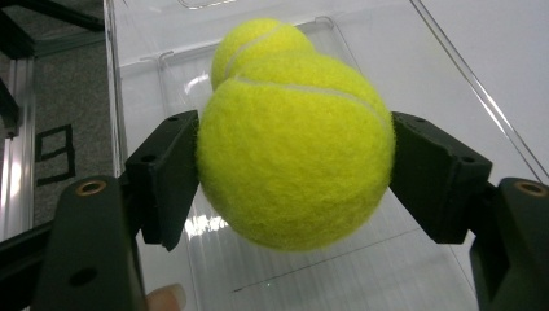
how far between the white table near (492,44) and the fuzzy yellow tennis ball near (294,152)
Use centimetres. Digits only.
24.3
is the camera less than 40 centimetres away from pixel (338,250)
yes
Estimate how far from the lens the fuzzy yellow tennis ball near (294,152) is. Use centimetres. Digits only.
8.0
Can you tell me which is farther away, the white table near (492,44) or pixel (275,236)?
white table near (492,44)
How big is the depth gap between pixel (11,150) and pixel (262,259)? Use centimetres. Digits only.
76.5
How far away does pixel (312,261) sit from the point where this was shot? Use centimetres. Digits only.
16.3
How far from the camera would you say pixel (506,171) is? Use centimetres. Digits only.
18.4
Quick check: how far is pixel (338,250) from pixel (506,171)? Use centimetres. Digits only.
12.6
